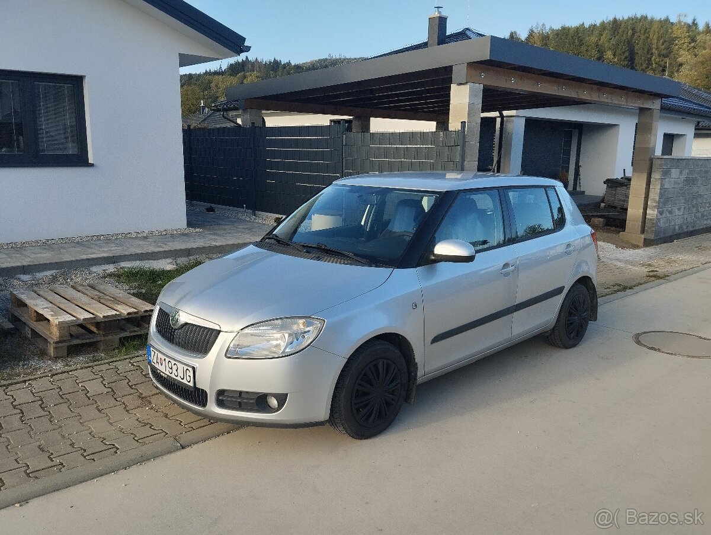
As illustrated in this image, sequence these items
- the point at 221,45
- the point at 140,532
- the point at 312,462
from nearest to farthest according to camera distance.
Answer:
the point at 140,532
the point at 312,462
the point at 221,45

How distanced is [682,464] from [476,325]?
1.60 metres

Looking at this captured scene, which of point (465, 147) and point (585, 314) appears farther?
point (465, 147)

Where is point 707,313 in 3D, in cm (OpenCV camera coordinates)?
(431, 57, 715)

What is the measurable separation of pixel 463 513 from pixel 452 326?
1.47m

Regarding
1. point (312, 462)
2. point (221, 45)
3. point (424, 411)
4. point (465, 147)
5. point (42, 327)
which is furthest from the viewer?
point (221, 45)

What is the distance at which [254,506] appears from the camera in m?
3.12

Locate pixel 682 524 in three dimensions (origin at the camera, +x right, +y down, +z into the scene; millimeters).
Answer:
(1703, 1340, 3045)

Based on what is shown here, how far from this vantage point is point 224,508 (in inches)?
122

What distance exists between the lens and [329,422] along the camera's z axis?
3701 millimetres

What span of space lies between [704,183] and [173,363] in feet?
43.7

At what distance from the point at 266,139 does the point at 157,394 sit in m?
9.39

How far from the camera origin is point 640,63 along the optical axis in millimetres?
77312

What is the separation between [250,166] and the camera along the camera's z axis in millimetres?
13602

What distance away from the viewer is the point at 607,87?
35.6 feet

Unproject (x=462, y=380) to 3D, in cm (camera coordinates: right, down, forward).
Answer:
(90, 94, 490)

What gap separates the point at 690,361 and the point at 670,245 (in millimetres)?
7707

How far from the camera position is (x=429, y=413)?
4.24 m

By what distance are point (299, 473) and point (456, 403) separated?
148 cm

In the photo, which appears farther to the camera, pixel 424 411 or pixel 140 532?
pixel 424 411

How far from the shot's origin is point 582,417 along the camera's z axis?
4.25 m

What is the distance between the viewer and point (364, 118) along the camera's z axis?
1628 centimetres

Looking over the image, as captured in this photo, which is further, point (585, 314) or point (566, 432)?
point (585, 314)
